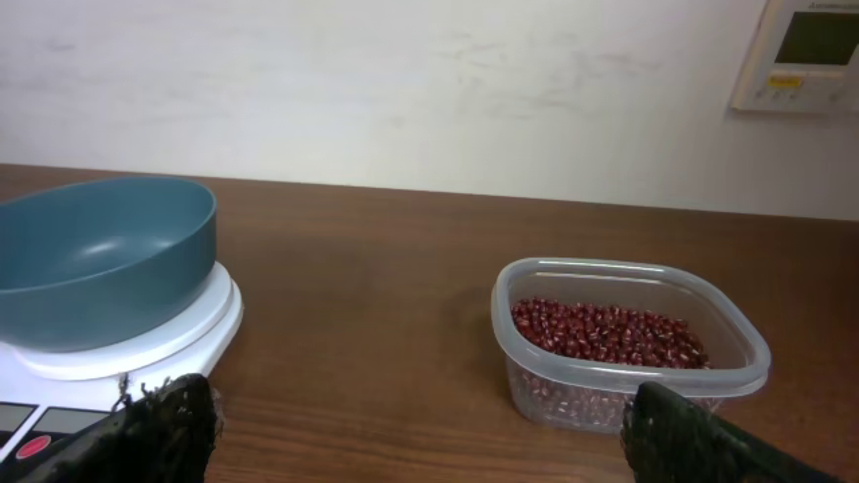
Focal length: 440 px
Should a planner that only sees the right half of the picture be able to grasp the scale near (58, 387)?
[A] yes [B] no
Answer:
[B] no
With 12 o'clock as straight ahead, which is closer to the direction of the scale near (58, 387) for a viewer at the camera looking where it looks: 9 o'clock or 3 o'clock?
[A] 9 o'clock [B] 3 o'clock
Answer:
[A] 9 o'clock
